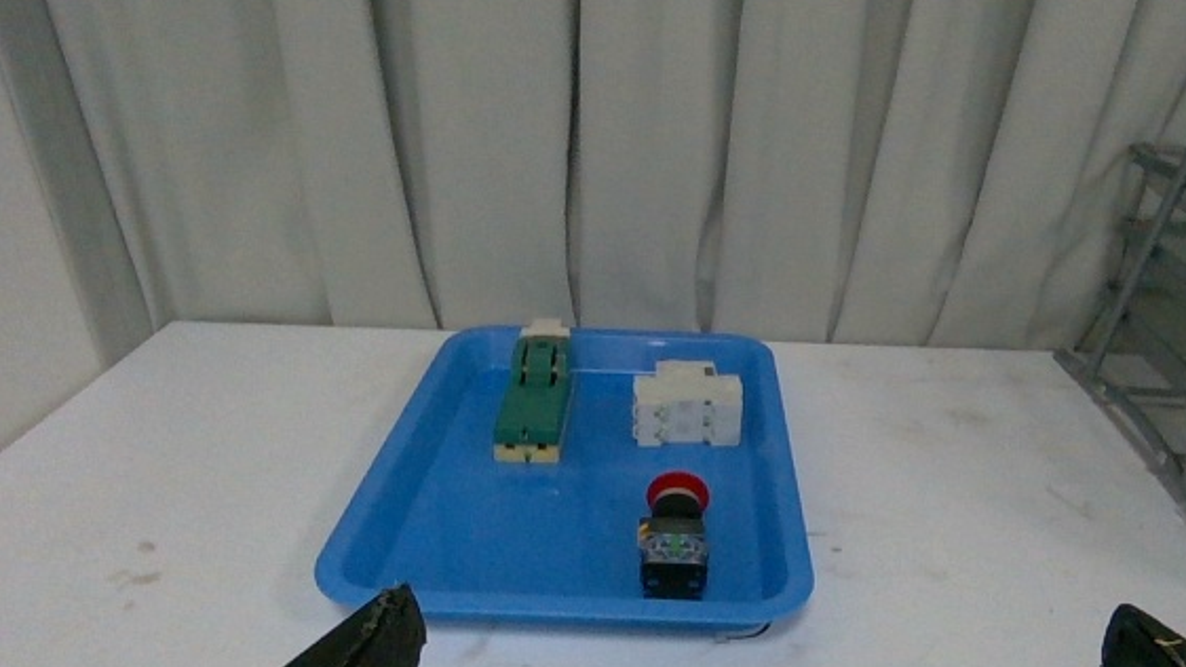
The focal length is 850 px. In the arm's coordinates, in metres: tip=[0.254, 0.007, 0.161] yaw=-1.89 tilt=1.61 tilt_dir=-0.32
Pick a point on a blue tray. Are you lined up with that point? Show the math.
Blue tray: pixel (496, 543)
Going straight down, the gripper lands: below the picture
Gap right in the picture ~ -0.105 m
Gap up in the picture ~ 0.334 m
Picture right, in the arm's axes = (cos(yaw), sin(yaw)) = (cos(-1.89), sin(-1.89)) = (-0.314, -0.949)
Picture up, in the arm's axes = (-sin(yaw), cos(yaw)) = (0.949, -0.314)
Move = gap right * picture right + gap up * picture up = -0.105 * (-0.314, -0.949) + 0.334 * (0.949, -0.314) = (0.350, -0.005) m
Goal = tip + move = (0.254, 0.007) + (0.350, -0.005) = (0.604, 0.002) m
Distance to move = sqrt(0.350**2 + (-0.005)**2) = 0.350 m
Lined up (within 0.02 m)? 0.350 >= 0.02, so no
